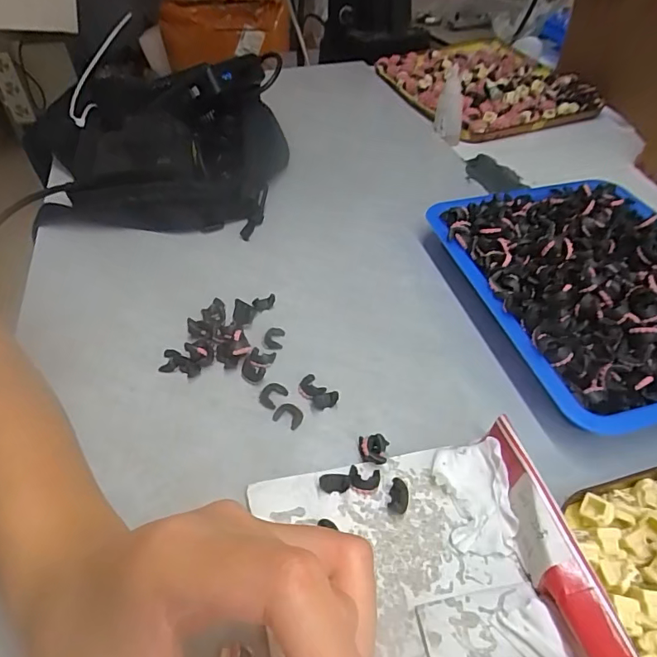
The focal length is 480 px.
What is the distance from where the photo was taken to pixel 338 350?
30.8cm

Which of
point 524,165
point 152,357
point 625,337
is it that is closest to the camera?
point 625,337

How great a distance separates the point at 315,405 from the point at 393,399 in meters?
0.05

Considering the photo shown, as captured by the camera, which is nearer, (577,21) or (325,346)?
(325,346)

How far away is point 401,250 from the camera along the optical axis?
381 mm

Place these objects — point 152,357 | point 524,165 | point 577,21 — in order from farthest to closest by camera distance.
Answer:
point 577,21
point 524,165
point 152,357

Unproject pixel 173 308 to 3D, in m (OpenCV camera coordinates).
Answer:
(-0.107, -0.014, 0.329)

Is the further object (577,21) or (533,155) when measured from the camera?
(577,21)

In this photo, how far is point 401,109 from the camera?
57.5 centimetres

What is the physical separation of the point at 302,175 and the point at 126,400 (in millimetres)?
284

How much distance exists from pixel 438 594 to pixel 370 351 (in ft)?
0.47

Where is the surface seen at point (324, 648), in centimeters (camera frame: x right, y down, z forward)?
(-0.1, 6.9, 10.3)

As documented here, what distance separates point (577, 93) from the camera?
54.8 centimetres

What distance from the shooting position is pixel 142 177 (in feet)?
1.26

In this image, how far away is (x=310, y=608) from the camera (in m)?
0.11

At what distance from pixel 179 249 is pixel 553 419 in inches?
11.59

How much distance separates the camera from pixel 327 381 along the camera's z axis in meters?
0.29

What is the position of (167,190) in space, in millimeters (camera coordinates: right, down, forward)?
(-129, -110, 381)

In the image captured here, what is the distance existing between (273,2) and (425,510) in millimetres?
1808

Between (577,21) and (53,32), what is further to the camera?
(53,32)

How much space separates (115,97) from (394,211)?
27.7 cm

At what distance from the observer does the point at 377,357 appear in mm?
306

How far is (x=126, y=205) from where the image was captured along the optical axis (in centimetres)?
38.6
